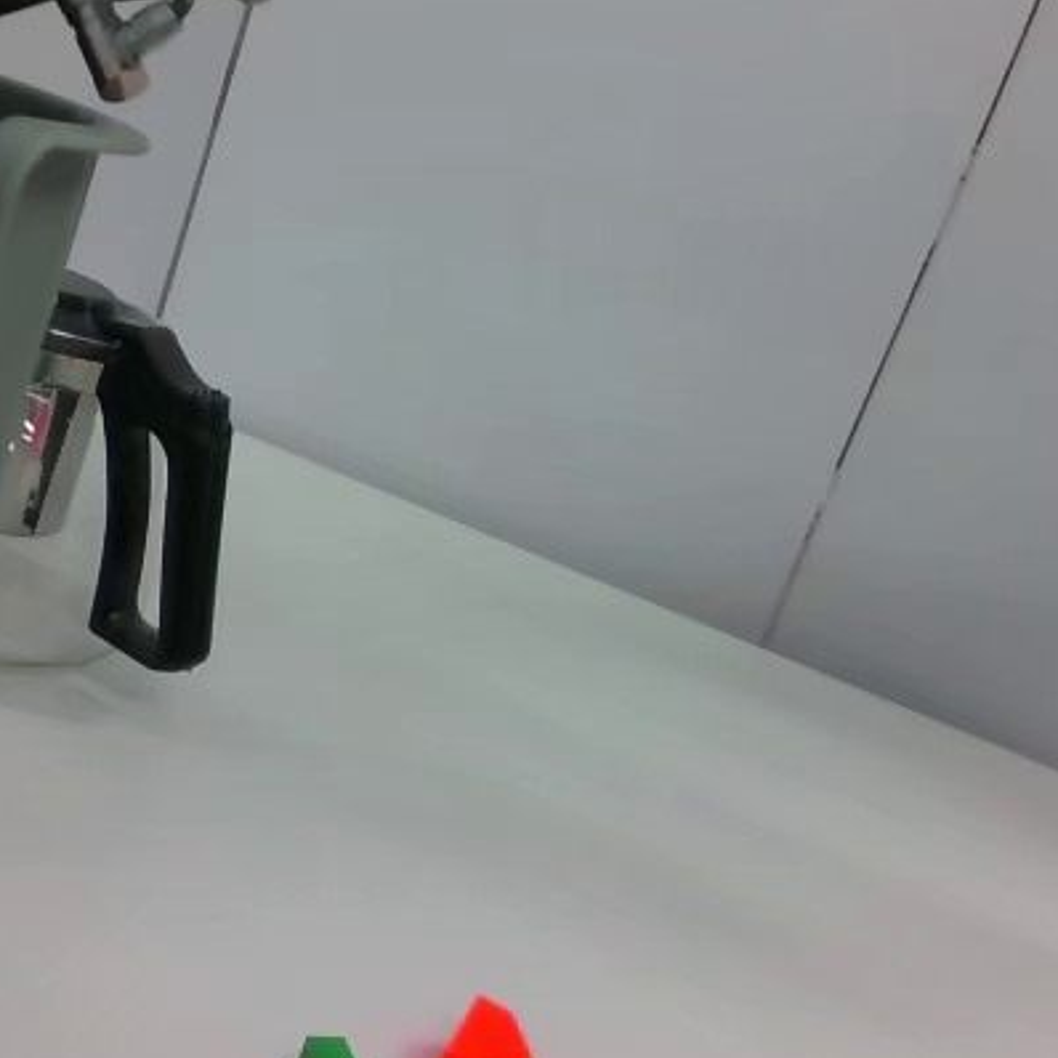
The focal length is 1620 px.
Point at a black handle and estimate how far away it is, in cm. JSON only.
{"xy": [152, 392], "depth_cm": 49.5}
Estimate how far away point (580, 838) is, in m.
0.547
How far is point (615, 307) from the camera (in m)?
0.864
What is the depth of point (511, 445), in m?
0.894
